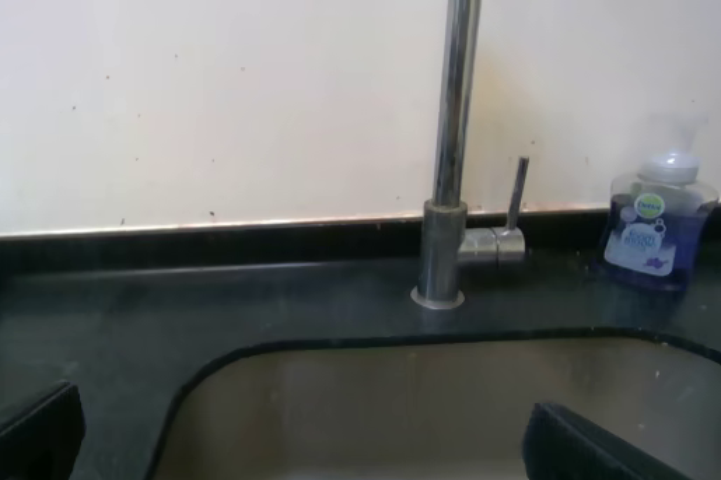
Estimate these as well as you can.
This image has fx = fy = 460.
- sideways move to the tap at (x=459, y=140): right: 11.8 centimetres
- remaining stroke from fingertips to the tap at (x=459, y=140): 29.6 centimetres
